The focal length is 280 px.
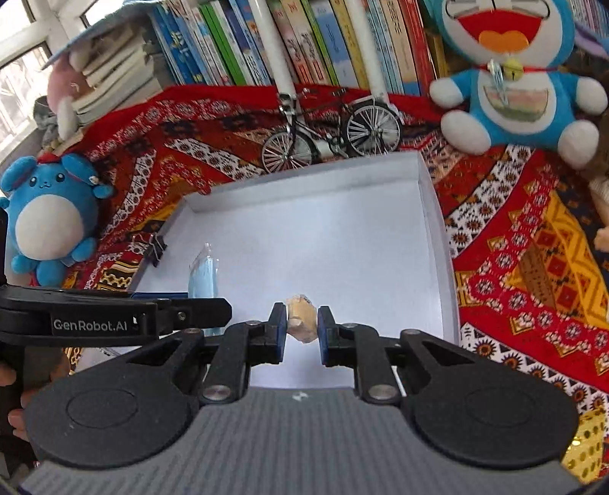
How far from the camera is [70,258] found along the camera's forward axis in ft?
1.363

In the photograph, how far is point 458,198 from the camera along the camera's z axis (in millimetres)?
242

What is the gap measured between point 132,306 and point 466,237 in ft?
0.780

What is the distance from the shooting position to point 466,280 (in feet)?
0.606

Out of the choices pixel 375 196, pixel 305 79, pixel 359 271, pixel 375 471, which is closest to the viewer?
pixel 375 471

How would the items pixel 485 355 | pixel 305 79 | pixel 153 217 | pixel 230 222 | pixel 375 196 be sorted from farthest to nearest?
pixel 153 217
pixel 305 79
pixel 230 222
pixel 375 196
pixel 485 355

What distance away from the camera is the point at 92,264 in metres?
0.405

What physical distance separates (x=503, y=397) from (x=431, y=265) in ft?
0.554

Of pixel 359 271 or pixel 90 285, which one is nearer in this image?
pixel 359 271

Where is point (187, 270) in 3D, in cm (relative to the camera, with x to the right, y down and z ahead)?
(-12.5, 3.0, 29.3)

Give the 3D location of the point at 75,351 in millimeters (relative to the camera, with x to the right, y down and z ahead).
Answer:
(-310, 148, 275)

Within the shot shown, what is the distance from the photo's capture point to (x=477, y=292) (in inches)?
6.93

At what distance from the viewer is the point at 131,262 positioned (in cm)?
34.8

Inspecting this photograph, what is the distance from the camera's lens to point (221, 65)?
13.01 inches

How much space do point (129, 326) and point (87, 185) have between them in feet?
1.529

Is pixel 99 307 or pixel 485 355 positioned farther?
pixel 485 355

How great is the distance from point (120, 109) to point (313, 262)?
0.356 meters

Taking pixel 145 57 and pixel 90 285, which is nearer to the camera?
pixel 145 57

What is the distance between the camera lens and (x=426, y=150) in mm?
302

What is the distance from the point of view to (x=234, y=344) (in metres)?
0.080

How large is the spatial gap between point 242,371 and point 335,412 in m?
0.026

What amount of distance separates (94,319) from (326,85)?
36.0 centimetres

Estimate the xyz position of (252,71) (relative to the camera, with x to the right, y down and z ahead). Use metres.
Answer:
(-0.071, -0.247, 0.351)
